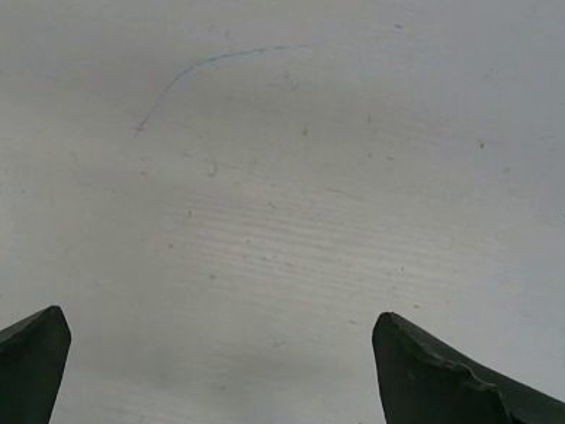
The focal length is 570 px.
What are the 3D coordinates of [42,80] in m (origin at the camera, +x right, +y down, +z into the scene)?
(-0.115, -0.063, 0.271)

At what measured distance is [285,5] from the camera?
28.3 cm

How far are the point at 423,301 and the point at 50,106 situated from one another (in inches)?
7.74

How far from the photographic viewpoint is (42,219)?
10.17 inches

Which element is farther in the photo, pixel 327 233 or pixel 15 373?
pixel 327 233

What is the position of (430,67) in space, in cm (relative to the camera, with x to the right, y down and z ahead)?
(7.0, -6.8, 28.0)

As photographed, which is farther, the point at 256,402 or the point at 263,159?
the point at 263,159

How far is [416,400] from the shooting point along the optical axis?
0.12 metres

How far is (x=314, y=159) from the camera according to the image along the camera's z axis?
0.884 feet

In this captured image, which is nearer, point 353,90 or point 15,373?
point 15,373

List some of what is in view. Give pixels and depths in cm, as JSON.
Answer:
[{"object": "table", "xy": [243, 124], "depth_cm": 27.1}]

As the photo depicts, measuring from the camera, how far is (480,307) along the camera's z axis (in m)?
0.26

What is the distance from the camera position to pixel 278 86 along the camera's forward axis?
275mm

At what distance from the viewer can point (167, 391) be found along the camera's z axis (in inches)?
9.69

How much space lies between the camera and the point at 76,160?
26.5 centimetres

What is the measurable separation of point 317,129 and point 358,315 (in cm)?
8.8

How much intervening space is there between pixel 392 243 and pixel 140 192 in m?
0.12

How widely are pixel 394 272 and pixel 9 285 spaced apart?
0.18m
